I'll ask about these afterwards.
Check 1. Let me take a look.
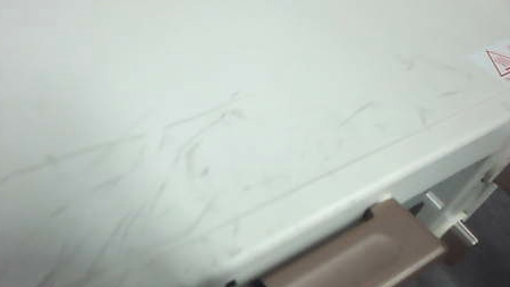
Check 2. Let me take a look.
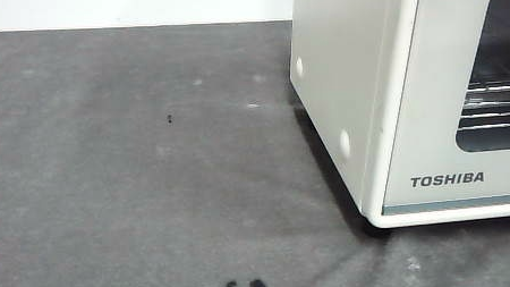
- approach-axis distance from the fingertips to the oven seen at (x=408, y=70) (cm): 12.3
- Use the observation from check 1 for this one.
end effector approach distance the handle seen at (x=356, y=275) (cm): 3.1
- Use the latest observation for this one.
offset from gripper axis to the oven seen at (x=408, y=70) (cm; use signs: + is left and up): -7.4, 3.3
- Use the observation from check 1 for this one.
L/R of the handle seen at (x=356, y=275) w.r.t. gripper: right
